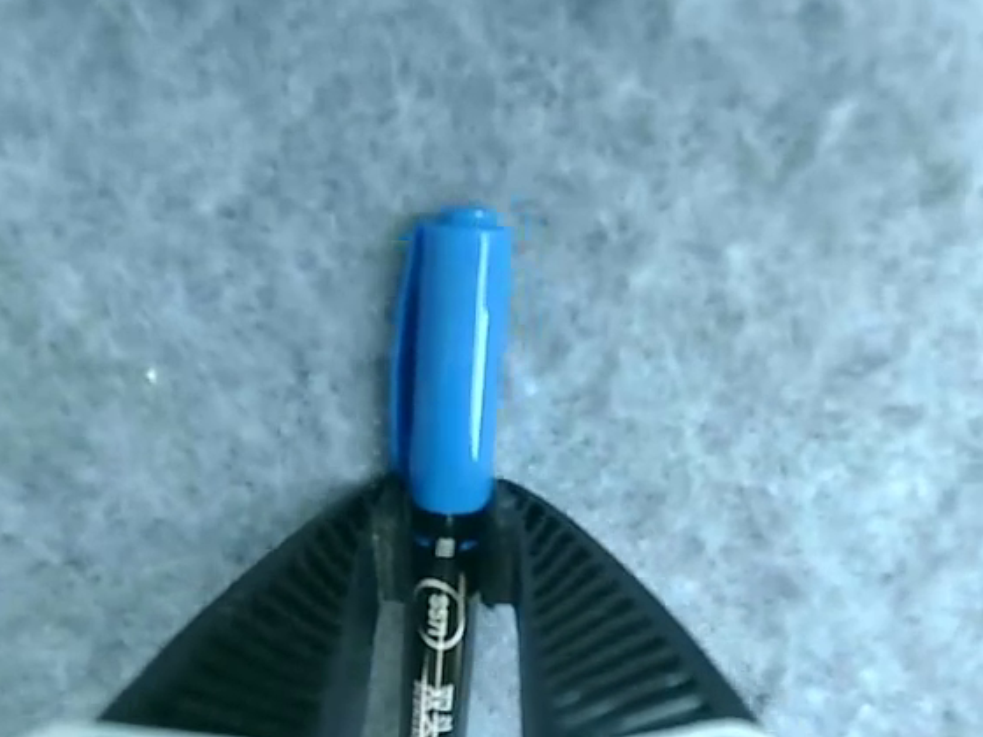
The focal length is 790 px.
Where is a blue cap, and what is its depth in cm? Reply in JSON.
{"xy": [452, 321], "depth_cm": 11.8}
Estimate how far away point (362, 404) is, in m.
0.130
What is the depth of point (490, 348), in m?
0.121
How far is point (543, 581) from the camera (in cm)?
10.4
